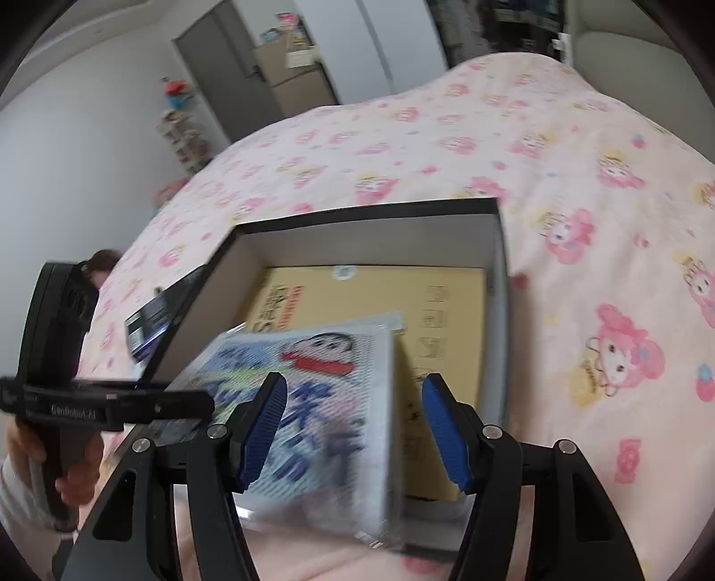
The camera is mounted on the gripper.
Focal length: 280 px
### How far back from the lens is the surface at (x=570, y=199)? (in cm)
Approximately 24 centimeters

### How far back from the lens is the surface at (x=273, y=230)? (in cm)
Approximately 29 centimeters

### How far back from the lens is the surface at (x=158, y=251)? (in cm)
Approximately 64 centimeters

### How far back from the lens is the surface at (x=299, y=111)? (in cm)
Approximately 168 centimeters

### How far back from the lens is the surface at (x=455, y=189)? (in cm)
Approximately 36 centimeters

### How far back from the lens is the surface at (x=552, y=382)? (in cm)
Approximately 16 centimeters

